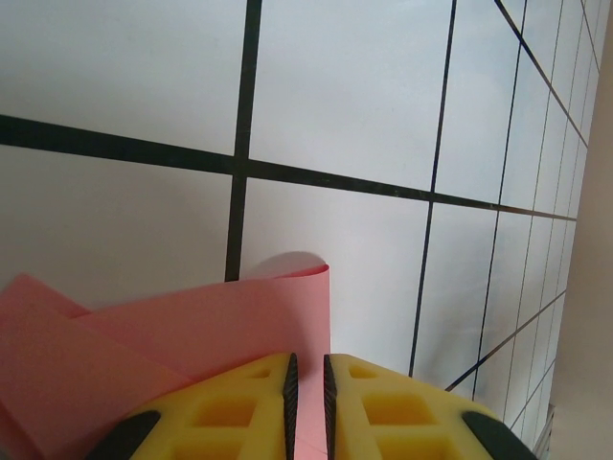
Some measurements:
> From the camera's point of view, is the surface at (x=231, y=68) or the surface at (x=411, y=200) farther away? Answer in a sentence.
Depth comparison of the surface at (x=411, y=200) and the surface at (x=231, y=68): the farther is the surface at (x=411, y=200).
> how far away is the surface at (x=241, y=39) from the camera in this shot
Answer in a sentence.
The surface at (x=241, y=39) sits 3.1 in from the camera.
> So is the surface at (x=460, y=71) further from the camera than 10 in, would you say? (Y/N)
N
> Am I right that the surface at (x=552, y=259) is closer to the camera than the sheet at pixel (x=192, y=335), or not? (Y/N)
N
> So is the surface at (x=238, y=378) further from the camera than 7 in, would you say? (Y/N)
N
> Tell me the distance from the viewpoint to the surface at (x=522, y=257). Answer in a sentence.
The distance from the camera to the surface at (x=522, y=257) is 11.7 in.
